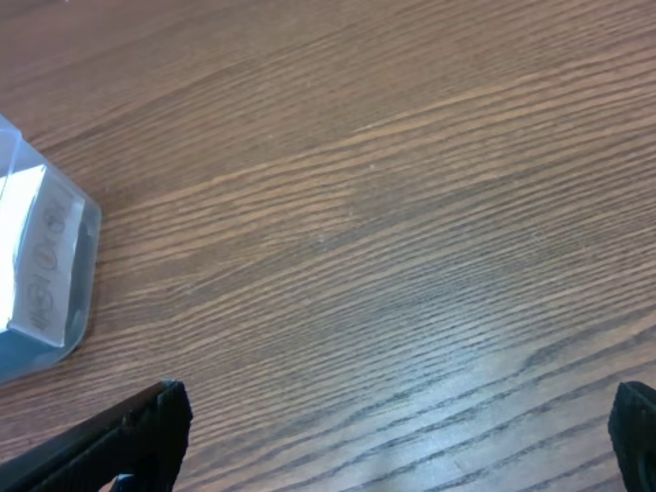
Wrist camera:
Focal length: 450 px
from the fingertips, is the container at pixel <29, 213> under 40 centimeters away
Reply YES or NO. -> YES
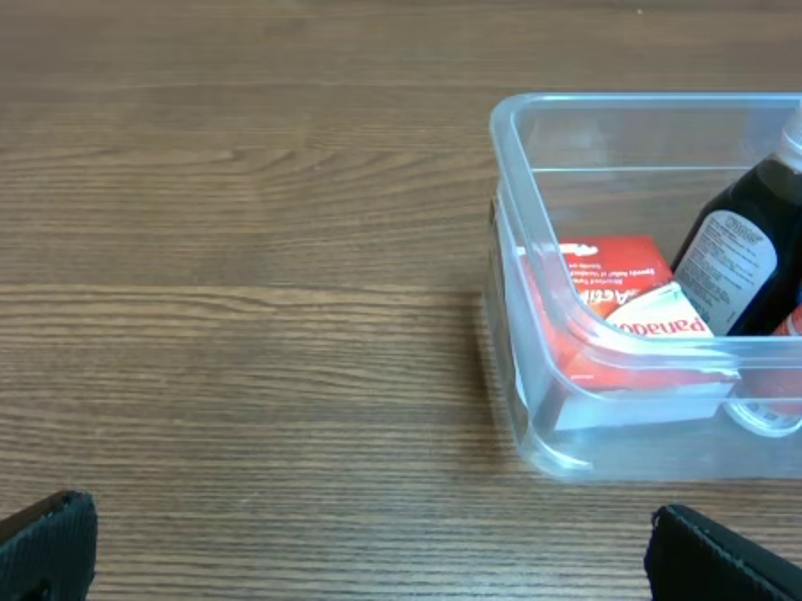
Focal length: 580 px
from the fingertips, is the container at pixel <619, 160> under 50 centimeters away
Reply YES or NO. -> YES
